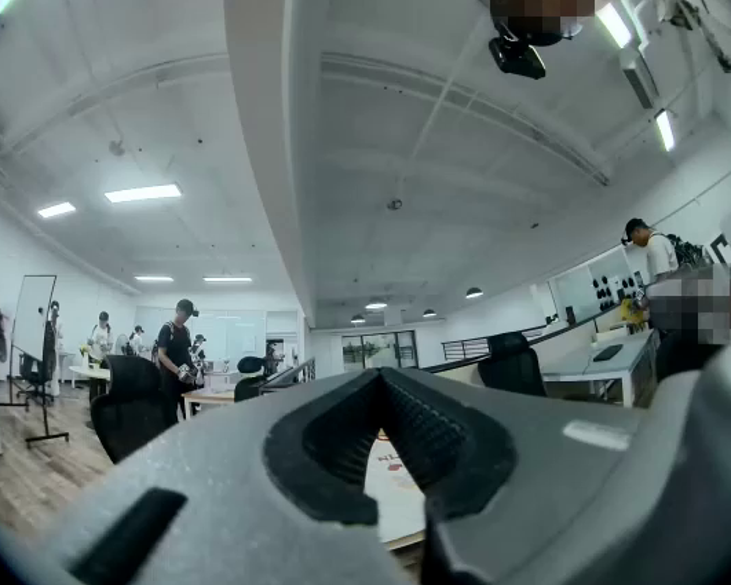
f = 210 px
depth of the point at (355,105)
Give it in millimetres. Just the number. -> 1750
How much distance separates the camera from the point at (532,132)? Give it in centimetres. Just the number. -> 177.4
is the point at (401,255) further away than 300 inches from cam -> no
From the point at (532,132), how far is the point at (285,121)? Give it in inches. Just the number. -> 120.0
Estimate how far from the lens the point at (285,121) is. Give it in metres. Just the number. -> 0.748
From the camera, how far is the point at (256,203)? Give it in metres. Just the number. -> 3.208
